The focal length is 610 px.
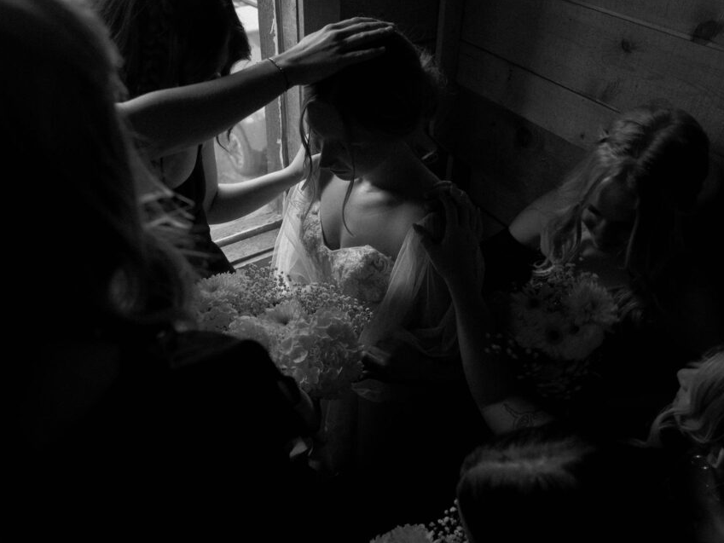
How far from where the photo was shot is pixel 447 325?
135 centimetres

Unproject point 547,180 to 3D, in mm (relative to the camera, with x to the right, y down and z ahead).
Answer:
(532, -261, 1729)

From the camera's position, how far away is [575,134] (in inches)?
62.0

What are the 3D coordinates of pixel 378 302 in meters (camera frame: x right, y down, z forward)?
(0.04, 0.07, 1.34)

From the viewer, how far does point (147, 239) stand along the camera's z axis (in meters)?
0.64

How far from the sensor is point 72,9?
1.62 ft

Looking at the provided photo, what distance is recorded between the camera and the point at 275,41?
5.32ft

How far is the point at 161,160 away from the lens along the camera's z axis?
1244mm

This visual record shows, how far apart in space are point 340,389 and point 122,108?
1.98 feet

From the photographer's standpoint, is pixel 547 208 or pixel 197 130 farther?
pixel 547 208

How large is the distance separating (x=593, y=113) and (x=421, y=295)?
0.64 m

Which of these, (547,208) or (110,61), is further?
(547,208)

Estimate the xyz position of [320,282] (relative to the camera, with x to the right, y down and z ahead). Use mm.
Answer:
(-97, 26, 1398)

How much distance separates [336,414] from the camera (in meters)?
1.62

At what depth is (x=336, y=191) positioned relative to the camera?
1.49 m

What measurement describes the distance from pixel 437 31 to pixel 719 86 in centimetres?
82

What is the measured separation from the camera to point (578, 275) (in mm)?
1283

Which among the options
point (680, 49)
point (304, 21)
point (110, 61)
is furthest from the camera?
point (304, 21)

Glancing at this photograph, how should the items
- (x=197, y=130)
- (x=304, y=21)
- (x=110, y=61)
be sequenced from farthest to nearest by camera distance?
(x=304, y=21), (x=197, y=130), (x=110, y=61)

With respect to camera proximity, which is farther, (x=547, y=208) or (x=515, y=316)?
(x=547, y=208)

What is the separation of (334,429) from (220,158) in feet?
3.56

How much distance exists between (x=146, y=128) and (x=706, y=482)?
110 centimetres

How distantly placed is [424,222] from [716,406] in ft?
1.98
